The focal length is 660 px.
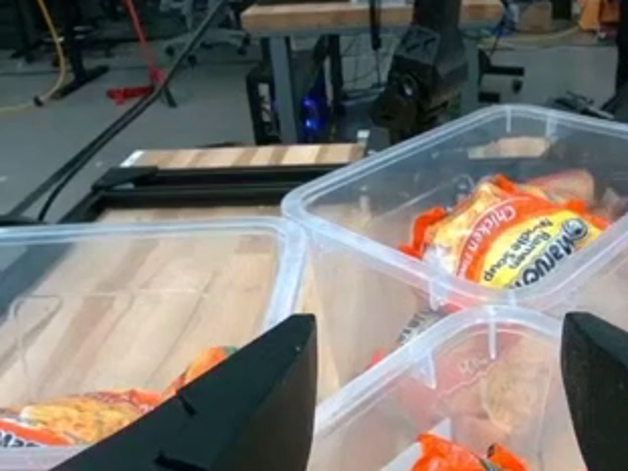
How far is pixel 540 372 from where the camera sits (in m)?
0.301

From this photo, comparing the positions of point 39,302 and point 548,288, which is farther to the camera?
point 39,302

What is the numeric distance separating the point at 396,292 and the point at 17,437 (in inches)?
8.27

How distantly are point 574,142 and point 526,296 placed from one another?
266mm

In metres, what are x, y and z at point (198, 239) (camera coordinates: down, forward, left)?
(0.003, 0.427, 0.072)

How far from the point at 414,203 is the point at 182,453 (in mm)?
440

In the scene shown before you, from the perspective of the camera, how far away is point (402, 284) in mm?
357

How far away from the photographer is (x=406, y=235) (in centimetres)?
48.9

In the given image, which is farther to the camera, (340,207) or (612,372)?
(340,207)

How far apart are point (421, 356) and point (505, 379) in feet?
0.175

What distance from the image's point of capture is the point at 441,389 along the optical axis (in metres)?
0.292

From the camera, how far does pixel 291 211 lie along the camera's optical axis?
412mm

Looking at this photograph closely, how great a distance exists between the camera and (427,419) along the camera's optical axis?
0.957 feet

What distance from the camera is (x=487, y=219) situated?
0.407 meters

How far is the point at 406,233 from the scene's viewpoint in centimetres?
48.9

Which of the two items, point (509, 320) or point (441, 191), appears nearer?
point (509, 320)

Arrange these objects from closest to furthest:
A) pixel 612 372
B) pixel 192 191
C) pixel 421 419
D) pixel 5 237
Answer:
pixel 612 372 → pixel 421 419 → pixel 5 237 → pixel 192 191

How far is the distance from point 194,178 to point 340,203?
0.413 meters

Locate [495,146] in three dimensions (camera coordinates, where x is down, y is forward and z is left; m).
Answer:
(-0.076, 0.546, -0.156)

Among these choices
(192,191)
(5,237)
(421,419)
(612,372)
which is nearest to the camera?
(612,372)

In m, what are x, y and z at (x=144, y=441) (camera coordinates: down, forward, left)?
(0.020, 0.066, 0.016)

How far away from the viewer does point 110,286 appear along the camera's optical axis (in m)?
0.452

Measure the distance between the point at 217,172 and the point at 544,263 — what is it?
0.523 meters
